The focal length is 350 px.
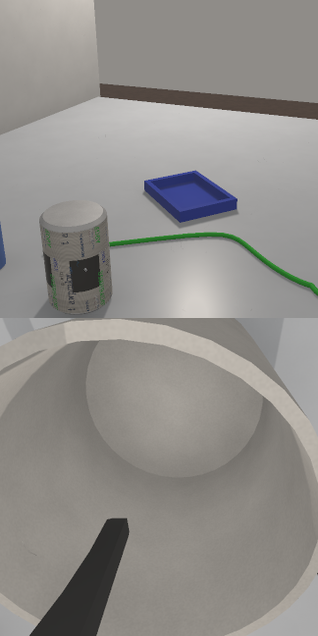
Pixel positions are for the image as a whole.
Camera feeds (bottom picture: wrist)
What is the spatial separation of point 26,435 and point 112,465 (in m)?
0.058

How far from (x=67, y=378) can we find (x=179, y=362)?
4.6 cm

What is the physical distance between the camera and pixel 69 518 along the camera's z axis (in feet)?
0.406

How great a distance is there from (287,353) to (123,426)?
80mm

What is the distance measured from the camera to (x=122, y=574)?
0.386 ft

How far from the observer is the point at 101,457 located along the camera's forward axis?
0.162 metres

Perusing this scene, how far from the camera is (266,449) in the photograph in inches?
5.18

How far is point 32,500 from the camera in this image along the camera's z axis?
0.112m

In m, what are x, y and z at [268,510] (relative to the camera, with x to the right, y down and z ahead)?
(0.035, 0.011, 0.109)

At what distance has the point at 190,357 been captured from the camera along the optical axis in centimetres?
14.6

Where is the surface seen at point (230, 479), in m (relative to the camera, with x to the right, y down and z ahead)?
(0.032, 0.001, 0.152)

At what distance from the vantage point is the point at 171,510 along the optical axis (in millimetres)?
151

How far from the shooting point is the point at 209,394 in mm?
153
